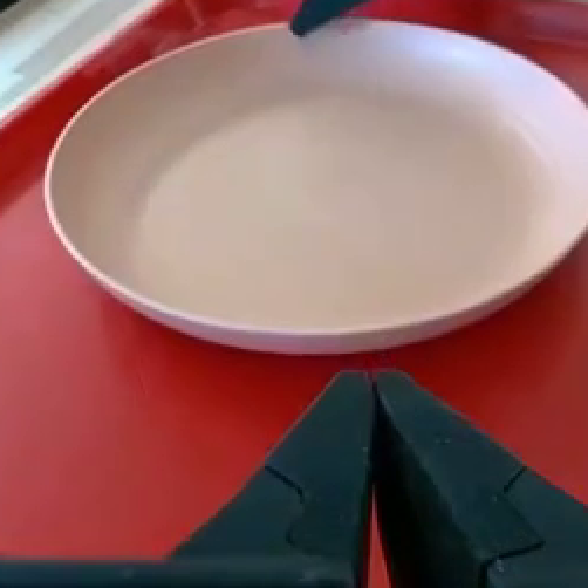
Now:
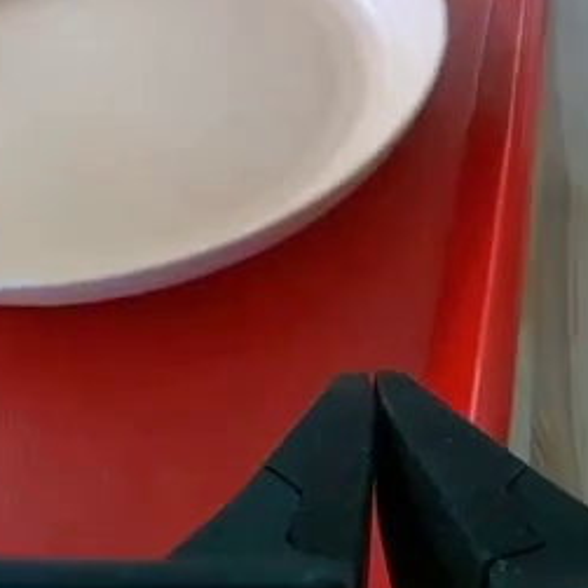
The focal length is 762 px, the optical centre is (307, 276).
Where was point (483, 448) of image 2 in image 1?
on the gripper
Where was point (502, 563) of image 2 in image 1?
on the gripper
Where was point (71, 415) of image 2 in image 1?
hidden
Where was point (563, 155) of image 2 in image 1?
out of view
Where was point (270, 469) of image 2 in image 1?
on the gripper
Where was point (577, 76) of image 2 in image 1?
out of view
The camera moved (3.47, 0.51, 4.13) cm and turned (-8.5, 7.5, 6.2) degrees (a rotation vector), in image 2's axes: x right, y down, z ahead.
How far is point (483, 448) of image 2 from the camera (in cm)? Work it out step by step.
Match in image 1: it moves with the camera, so can't triangulate
Depth by eye: about 7.9 cm
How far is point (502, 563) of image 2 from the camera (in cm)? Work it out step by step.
Match in image 1: it moves with the camera, so can't triangulate
Depth by eye: about 5.8 cm
